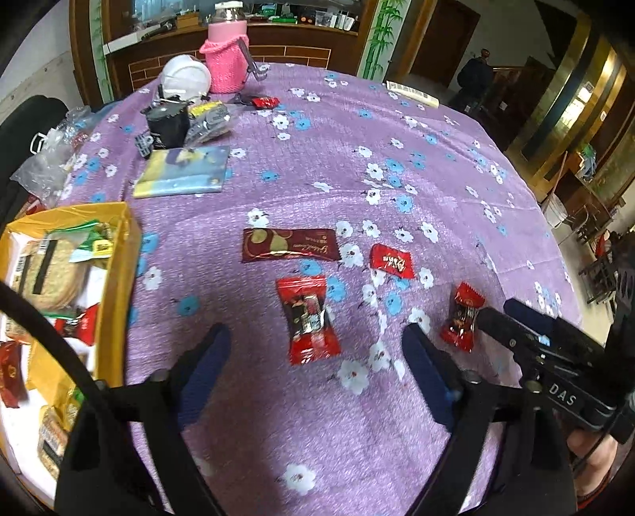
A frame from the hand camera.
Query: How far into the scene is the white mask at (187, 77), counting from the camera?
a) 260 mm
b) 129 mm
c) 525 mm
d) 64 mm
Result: a
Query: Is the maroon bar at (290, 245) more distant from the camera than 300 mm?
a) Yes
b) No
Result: b
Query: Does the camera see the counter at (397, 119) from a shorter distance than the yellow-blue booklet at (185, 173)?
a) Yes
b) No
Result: b
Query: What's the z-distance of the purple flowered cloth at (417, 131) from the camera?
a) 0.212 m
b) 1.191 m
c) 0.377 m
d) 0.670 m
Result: c
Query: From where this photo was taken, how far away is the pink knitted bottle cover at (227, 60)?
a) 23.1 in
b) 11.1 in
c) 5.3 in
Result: b
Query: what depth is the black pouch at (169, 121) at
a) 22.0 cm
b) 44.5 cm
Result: a
